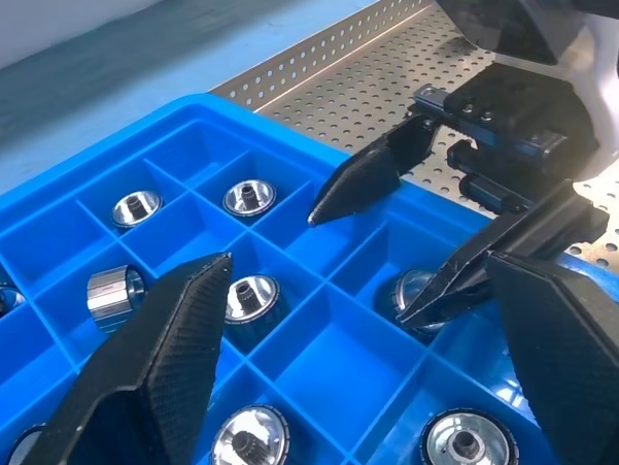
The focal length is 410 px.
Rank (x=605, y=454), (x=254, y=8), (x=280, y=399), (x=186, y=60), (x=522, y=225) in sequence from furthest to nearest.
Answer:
1. (x=254, y=8)
2. (x=186, y=60)
3. (x=280, y=399)
4. (x=522, y=225)
5. (x=605, y=454)

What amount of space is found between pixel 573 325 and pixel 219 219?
19.7cm

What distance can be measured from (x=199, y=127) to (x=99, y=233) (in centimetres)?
9.9

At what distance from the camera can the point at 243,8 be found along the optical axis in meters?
0.561

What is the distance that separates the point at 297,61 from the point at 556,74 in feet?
0.996

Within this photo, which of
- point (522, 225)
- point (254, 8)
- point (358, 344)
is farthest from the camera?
point (254, 8)

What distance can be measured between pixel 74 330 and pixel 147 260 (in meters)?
0.054

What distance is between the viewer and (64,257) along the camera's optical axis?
246mm

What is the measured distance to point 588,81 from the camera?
0.135 meters

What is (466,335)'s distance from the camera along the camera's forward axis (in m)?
0.184

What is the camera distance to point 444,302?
138mm

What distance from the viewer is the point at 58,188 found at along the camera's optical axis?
240mm

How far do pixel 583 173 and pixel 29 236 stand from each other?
0.924 feet

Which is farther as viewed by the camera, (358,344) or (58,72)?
(58,72)

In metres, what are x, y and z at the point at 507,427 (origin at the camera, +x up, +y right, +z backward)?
(-0.073, 0.073, -0.147)

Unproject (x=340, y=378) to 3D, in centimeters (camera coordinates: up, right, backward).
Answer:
(-6.9, 1.4, -18.9)

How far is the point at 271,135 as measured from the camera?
0.246m

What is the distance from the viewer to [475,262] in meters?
0.137

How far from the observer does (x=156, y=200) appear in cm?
26.6

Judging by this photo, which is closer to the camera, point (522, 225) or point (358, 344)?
point (522, 225)

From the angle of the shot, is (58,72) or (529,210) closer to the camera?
(529,210)

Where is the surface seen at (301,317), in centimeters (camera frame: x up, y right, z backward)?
(-4.0, -0.4, -19.0)
